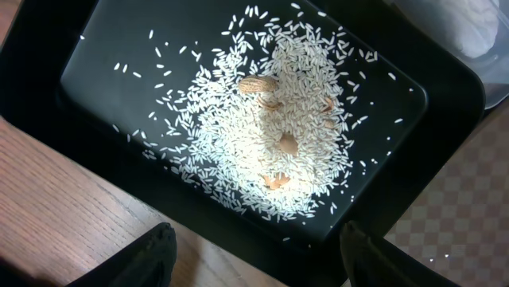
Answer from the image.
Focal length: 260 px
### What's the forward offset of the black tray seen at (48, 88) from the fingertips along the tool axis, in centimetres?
12.0

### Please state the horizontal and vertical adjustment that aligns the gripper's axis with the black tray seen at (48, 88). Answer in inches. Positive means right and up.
-6.1, 1.0

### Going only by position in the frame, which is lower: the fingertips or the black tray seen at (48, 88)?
the fingertips

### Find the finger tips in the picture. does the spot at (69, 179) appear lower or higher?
higher

